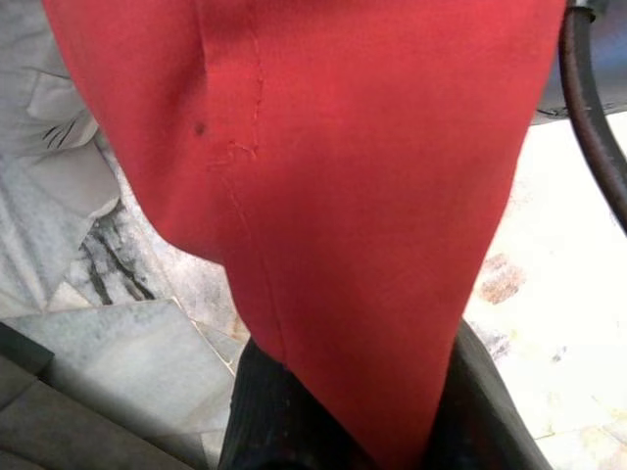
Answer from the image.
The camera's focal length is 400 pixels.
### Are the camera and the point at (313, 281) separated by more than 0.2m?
Nope

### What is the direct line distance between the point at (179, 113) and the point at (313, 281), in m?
0.034m

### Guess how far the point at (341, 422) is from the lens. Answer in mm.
66mm

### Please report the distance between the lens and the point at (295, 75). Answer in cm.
5.6cm

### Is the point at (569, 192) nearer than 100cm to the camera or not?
Yep

